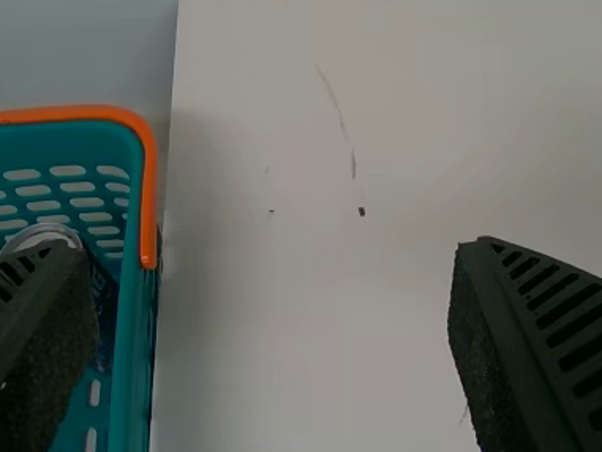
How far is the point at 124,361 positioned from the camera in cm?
29.3

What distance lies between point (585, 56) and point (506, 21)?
0.06 metres

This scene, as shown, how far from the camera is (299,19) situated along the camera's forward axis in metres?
0.48

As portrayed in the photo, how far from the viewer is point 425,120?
423 mm

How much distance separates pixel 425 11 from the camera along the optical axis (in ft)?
1.54

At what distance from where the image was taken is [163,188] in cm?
42.8

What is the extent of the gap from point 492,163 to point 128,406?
26.7 centimetres

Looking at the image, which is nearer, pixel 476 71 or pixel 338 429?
pixel 338 429

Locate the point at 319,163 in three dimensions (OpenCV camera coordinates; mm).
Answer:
(13, -42, 414)

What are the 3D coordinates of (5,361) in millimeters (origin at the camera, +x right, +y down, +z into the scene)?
(-41, 19, 87)

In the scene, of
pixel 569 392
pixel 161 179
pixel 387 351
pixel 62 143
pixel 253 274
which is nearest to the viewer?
pixel 569 392

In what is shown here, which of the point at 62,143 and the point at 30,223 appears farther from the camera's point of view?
the point at 30,223

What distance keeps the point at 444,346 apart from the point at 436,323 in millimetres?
14

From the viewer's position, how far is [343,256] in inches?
14.98

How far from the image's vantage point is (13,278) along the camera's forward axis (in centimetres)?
10.7

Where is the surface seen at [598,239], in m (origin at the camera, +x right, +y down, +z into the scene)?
(0.182, 0.008, 0.372)

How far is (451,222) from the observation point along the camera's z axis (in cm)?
38.6

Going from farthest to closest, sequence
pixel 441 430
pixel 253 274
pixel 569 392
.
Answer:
1. pixel 253 274
2. pixel 441 430
3. pixel 569 392

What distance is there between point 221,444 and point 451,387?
12.7 cm

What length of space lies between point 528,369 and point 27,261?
0.281ft

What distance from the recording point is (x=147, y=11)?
1.692 feet

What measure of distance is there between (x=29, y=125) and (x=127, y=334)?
6.98 inches
